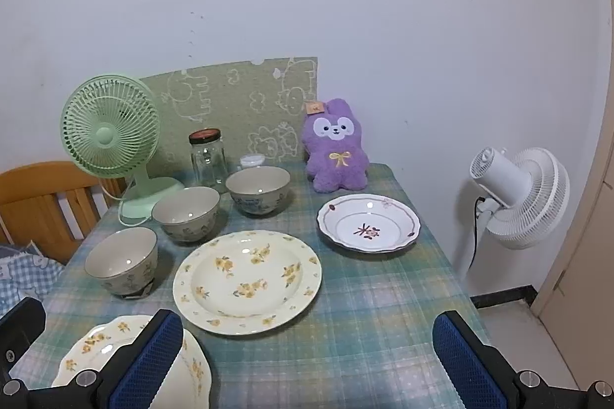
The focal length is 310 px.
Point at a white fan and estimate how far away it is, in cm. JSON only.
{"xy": [526, 187], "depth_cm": 62.6}
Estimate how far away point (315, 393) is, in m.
0.297
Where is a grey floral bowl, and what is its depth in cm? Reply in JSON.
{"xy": [123, 261], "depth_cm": 43.1}
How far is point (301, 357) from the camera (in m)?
0.337
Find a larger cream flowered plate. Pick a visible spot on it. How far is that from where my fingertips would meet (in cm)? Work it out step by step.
Where the fingertips would meet: at (309, 310), depth ≈ 12.9 cm
Larger cream flowered plate: at (247, 281), depth ≈ 44.0 cm
Forward = object depth − fingertip depth = 44.0 − 12.9 = 31.1 cm
Right of the fingertips ≈ -8.9 cm
Down from the fingertips ≈ 4.4 cm
Straight-line distance = √(forward² + right² + down²) = √(31.1² + (-8.9)² + 4.4²) = 32.6 cm
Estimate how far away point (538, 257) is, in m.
1.070
